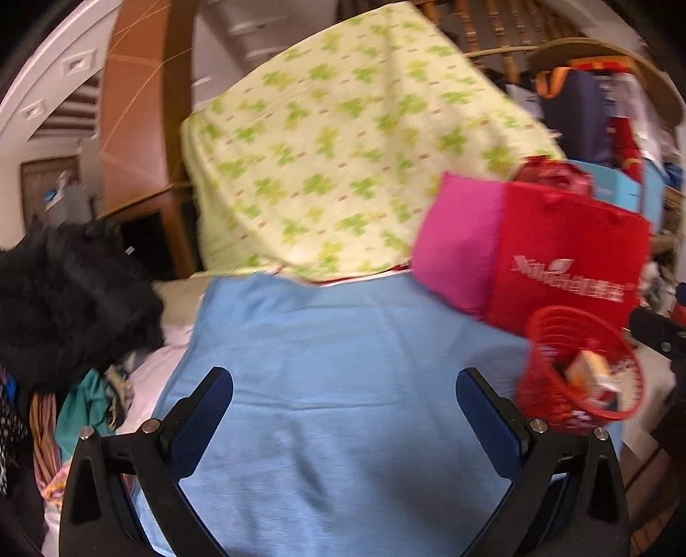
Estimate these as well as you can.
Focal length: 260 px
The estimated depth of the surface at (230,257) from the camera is 110.4 centimetres.
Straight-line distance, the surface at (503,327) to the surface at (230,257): 107.9 centimetres.
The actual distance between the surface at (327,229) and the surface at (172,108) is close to 92.1 centimetres.
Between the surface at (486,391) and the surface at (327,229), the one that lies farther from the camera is the surface at (327,229).
